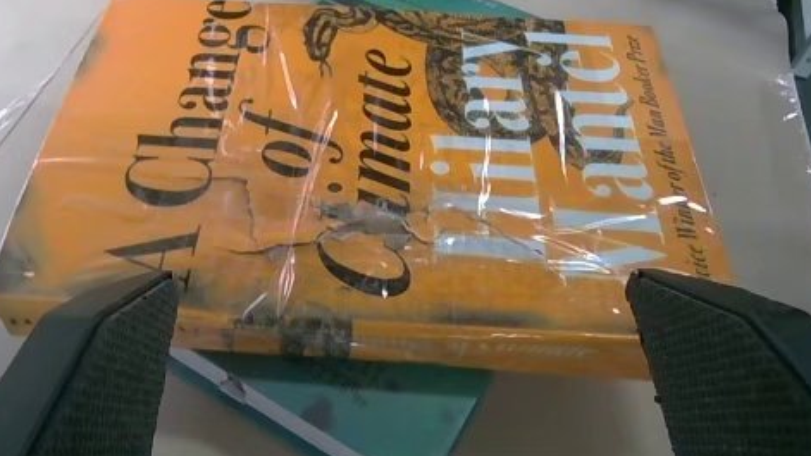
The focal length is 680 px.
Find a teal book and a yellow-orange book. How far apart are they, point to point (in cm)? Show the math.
Teal book: pixel (384, 425), depth ≈ 20.4 cm
Yellow-orange book: pixel (381, 184), depth ≈ 22.9 cm
Offset in the image plane ≈ 7.5 cm
Depth offset = 22.9 - 20.4 = 2.5 cm
Total distance = sqrt(offset in the image plane^2 + depth offset^2) = sqrt(7.5^2 + 2.5^2) = 7.9 cm
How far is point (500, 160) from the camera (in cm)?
23.6
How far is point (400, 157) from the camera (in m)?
0.237
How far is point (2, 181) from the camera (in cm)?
29.1
